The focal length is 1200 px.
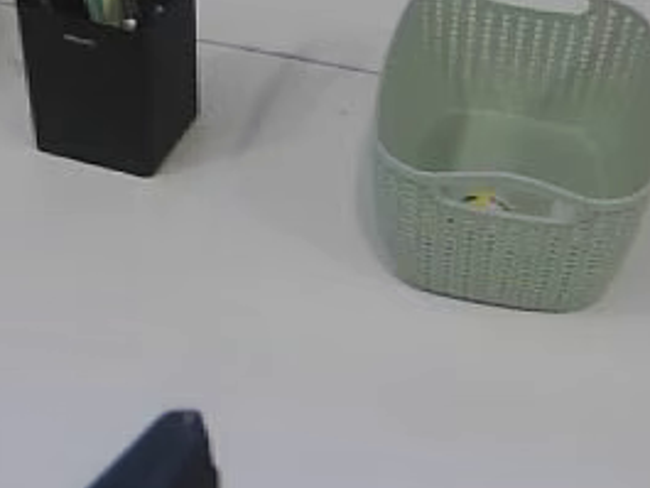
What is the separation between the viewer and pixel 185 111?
744mm

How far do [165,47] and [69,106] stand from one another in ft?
0.214

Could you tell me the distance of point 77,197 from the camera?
0.706 metres

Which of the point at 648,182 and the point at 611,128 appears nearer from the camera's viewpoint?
the point at 648,182

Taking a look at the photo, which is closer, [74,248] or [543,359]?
[543,359]

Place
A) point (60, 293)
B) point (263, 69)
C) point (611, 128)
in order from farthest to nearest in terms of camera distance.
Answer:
point (263, 69) > point (611, 128) > point (60, 293)

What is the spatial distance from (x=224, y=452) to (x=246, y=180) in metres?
0.200

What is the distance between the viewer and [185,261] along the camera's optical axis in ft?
2.196

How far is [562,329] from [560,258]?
0.158 ft

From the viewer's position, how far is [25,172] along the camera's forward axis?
2.366ft

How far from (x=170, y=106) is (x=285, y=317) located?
0.526 ft

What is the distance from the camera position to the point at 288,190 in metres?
0.718

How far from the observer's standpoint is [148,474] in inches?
4.09

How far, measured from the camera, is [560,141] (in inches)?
29.68

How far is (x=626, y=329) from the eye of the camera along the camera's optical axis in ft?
2.099

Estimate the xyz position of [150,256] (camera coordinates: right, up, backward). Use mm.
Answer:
(-94, -6, -672)

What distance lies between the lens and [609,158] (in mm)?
721

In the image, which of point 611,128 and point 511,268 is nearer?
point 511,268

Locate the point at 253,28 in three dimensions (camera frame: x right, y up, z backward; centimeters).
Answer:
(-5.0, 15.1, -84.9)

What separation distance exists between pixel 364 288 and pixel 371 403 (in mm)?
82

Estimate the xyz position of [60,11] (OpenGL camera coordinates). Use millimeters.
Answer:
(-149, 133, -701)

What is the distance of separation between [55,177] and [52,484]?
218mm

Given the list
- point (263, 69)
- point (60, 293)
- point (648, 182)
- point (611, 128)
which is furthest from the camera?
point (263, 69)
